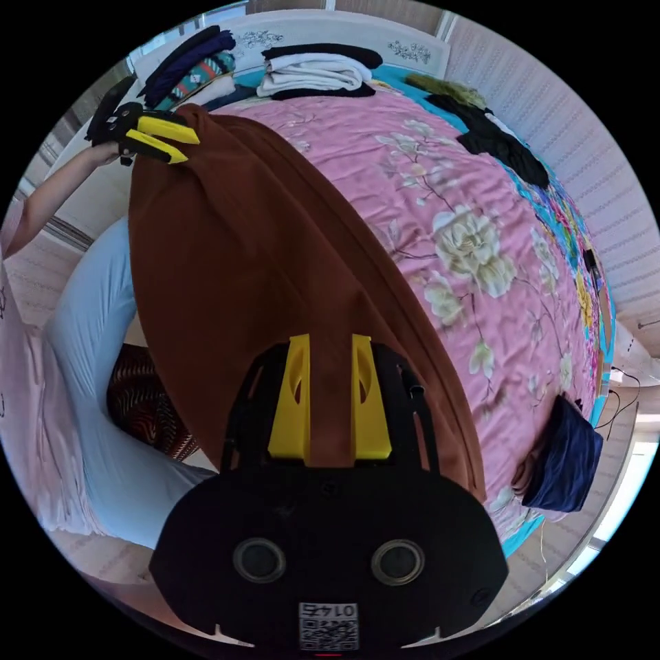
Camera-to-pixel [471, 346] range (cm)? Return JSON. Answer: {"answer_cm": 24.1}
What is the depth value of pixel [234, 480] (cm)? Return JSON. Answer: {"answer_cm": 4.4}
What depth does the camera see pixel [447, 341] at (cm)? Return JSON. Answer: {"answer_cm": 24.3}
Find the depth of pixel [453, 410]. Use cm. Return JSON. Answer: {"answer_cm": 22.4}
